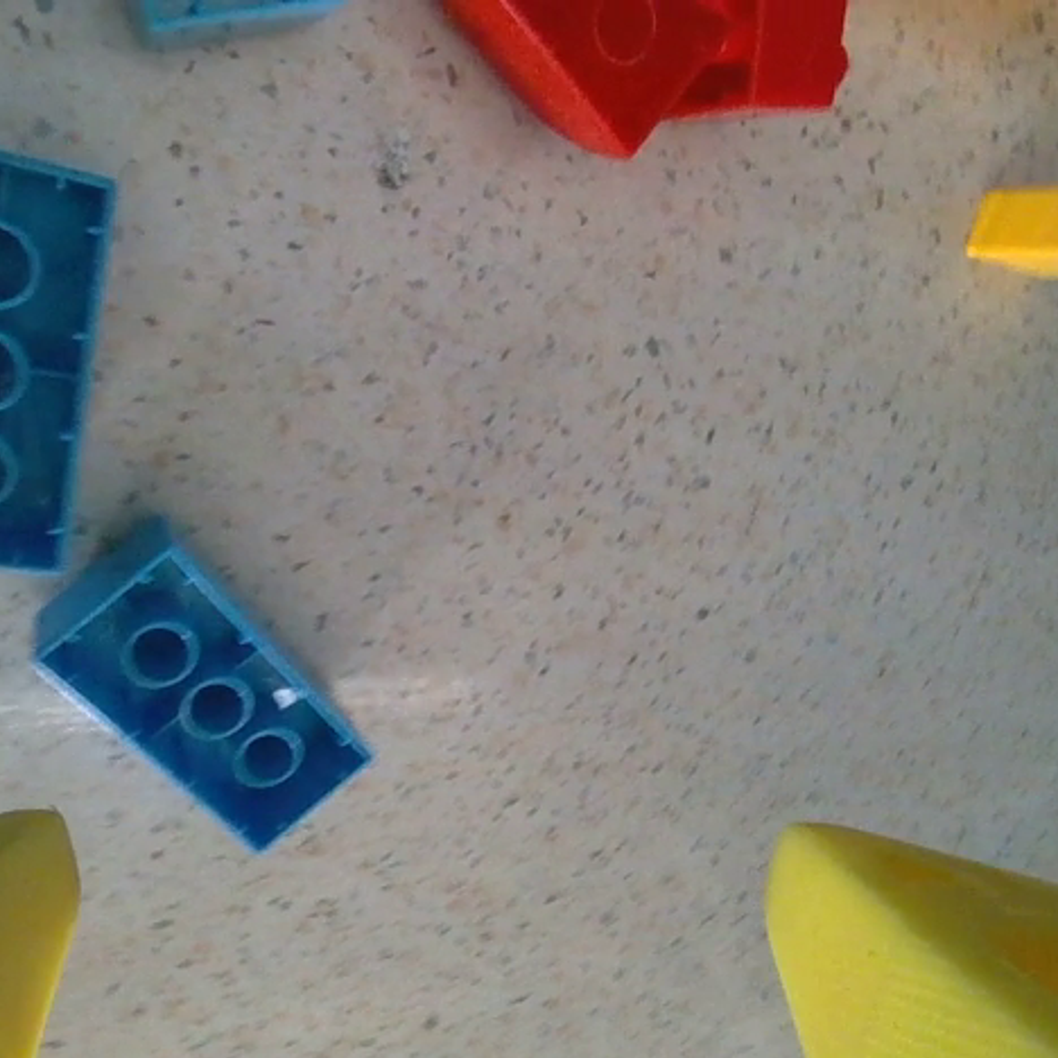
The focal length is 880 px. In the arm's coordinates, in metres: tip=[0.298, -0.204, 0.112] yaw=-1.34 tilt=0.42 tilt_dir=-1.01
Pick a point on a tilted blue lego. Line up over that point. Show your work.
Tilted blue lego: pixel (204, 713)
Spot straight below the gripper: (230, 559)
Gap right in the picture ≈ -0.011 m
Gap up in the picture ≈ -0.024 m
Picture right, in the arm's axes = (cos(yaw), sin(yaw)) = (cos(-1.34), sin(-1.34)) = (0.229, -0.973)
Picture up, in the arm's axes = (-sin(yaw), cos(yaw)) = (0.973, 0.229)
Move = gap right × picture right + gap up × picture up = -0.011 × (0.229, -0.973) + (-0.024) × (0.973, 0.229) = (-0.026, 0.005) m
Target = tip + move = (0.298, -0.204) + (-0.026, 0.005) = (0.272, -0.199) m
Length of the move = √((-0.026)² + 0.005²) = 0.026 m
Lined up already (within 0.02 m)? 0.026 ≥ 0.02, so no
